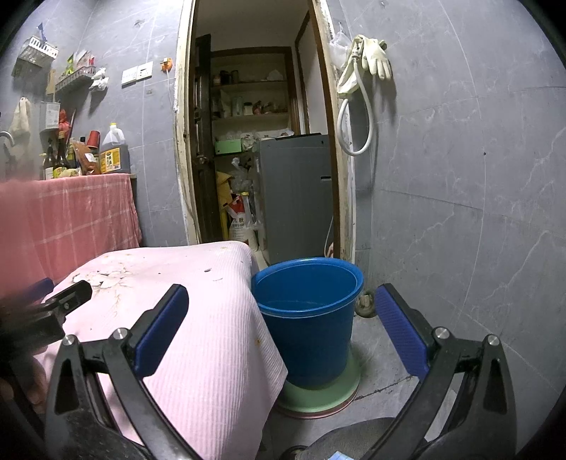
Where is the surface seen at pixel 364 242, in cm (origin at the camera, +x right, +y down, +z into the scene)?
(42.0, 9.0, 100.6)

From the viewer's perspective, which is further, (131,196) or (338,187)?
(338,187)

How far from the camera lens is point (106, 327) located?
0.192 metres

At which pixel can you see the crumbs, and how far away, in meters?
(207,270), 0.359 meters

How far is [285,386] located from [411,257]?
0.616 metres

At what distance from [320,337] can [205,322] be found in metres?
0.246

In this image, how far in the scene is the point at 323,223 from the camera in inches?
53.92

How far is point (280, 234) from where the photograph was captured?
1338mm

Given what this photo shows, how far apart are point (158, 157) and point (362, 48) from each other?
96.7 centimetres

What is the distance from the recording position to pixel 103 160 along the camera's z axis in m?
0.671

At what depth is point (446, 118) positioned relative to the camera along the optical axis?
426 millimetres

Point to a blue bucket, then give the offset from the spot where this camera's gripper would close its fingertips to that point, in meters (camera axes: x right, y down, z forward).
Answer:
(307, 310), offset (0.049, 0.113, 0.224)

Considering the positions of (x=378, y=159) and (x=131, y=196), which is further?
(x=378, y=159)

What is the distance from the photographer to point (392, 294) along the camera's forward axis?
0.298 ft

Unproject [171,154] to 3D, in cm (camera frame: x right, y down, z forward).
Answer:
(-45.3, -29.5, 80.6)

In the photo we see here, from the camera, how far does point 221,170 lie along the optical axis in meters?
1.864

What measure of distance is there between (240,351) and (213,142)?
1.809 m

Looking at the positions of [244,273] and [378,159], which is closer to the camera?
[244,273]

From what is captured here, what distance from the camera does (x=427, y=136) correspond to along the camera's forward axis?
1.728ft
